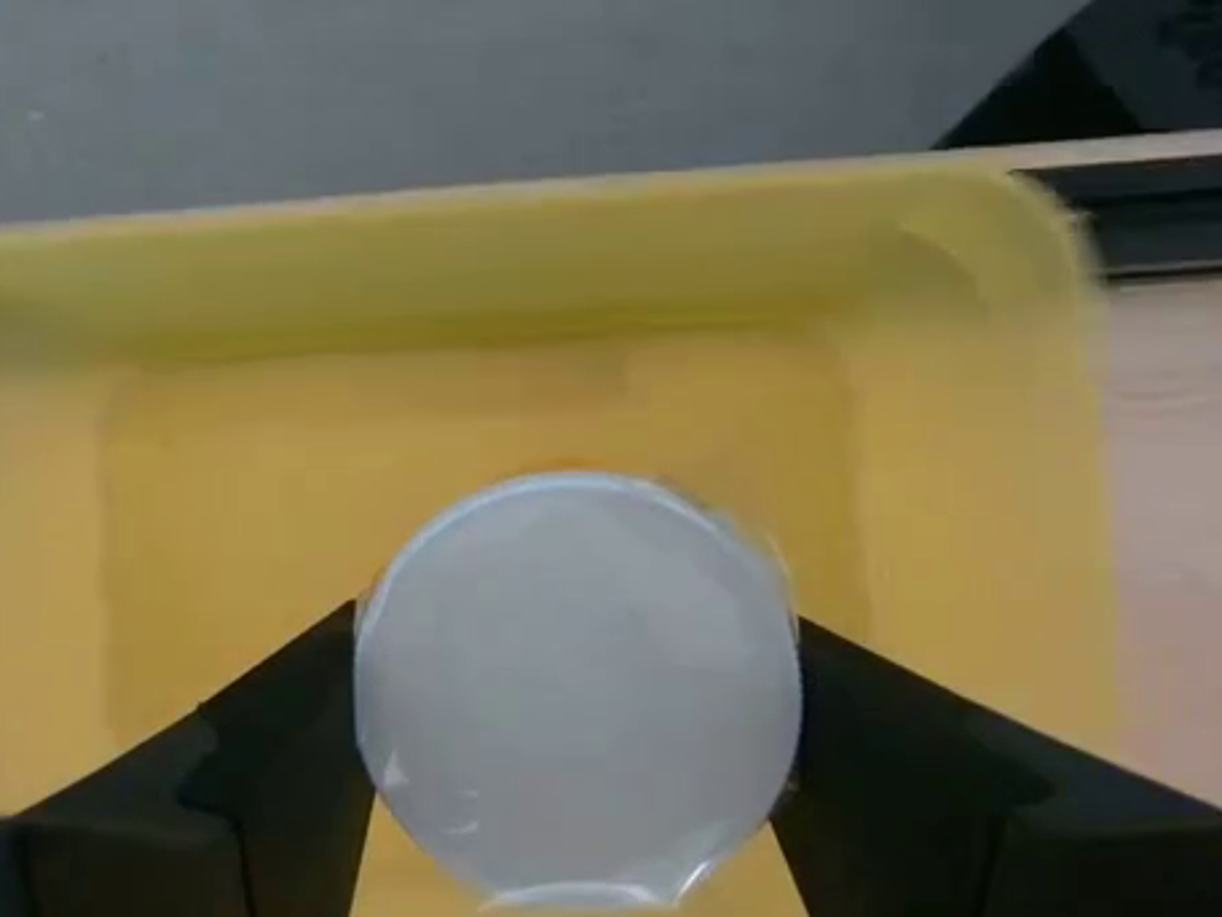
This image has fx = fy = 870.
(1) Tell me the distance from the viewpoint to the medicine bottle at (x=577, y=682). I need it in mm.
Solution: 83 millimeters.
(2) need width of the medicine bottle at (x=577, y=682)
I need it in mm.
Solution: 43 millimeters.
